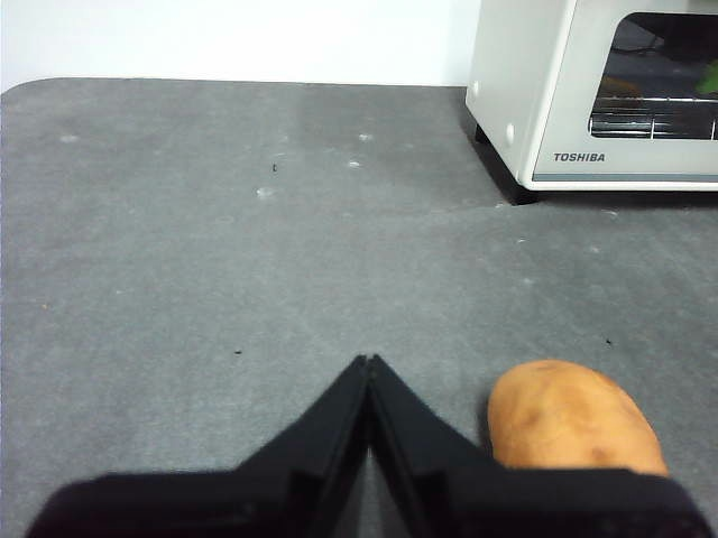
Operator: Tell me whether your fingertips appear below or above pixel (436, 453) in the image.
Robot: Above.
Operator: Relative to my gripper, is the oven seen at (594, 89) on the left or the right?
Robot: right
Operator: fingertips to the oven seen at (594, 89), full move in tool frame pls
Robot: Right by 16.2 centimeters / up by 6.4 centimeters / forward by 28.7 centimeters.
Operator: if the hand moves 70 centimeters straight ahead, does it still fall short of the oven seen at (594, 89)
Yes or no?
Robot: No.
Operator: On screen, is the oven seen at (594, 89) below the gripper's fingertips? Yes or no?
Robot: No.
